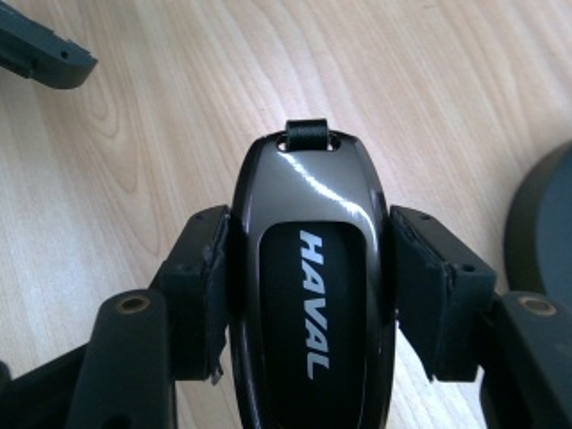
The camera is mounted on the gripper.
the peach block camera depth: no peach block visible
the glossy black car key depth from viewpoint: 86 millimeters
